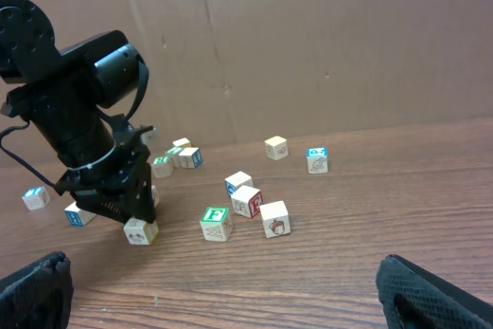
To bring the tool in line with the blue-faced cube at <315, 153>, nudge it right.
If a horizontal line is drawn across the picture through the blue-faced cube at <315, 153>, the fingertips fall below it.
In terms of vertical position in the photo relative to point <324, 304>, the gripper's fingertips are further up.
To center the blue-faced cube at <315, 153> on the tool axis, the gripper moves 5.0 in right and 4.8 in down.
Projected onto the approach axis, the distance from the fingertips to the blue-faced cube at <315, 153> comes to 14.5 in.
